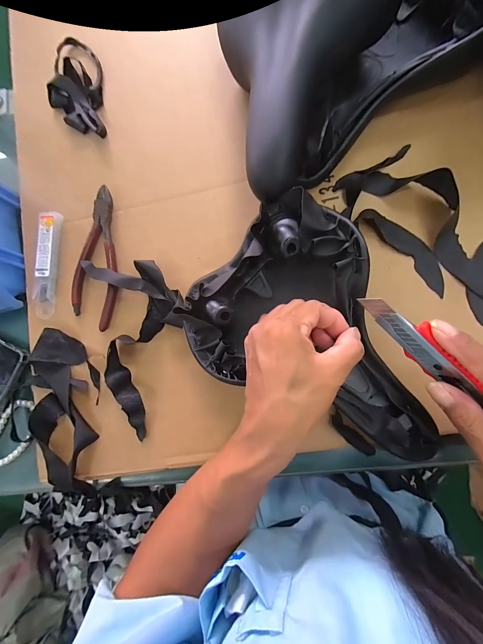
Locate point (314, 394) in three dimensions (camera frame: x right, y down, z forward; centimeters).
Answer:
(4.6, 4.6, 17.1)

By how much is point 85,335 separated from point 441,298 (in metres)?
0.385

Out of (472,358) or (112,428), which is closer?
(472,358)

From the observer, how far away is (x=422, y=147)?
0.299 m

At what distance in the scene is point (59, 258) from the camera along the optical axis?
1.060 feet

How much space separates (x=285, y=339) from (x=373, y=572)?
0.163 m

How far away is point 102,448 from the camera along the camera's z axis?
29.5 cm

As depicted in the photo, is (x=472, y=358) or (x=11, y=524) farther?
(x=11, y=524)

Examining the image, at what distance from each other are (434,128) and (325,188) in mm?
139

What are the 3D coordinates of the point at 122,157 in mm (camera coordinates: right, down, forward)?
(-148, -204, 335)

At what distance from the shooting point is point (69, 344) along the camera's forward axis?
309mm

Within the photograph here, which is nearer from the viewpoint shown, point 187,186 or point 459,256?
point 459,256

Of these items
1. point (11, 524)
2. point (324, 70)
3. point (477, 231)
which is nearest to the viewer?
point (324, 70)

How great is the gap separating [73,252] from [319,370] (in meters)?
0.311

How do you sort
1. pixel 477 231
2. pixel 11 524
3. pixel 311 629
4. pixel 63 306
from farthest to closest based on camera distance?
pixel 11 524 → pixel 63 306 → pixel 477 231 → pixel 311 629

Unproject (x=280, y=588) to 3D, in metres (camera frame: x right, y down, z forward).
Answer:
(0.025, 0.173, 0.175)

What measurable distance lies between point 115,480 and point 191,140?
0.411 meters

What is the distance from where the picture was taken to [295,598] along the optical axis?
164mm

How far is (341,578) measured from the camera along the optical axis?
17.2 cm

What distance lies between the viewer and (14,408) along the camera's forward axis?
0.321 m

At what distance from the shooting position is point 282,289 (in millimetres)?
256

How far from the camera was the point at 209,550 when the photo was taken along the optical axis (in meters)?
0.185

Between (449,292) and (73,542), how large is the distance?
1326 mm
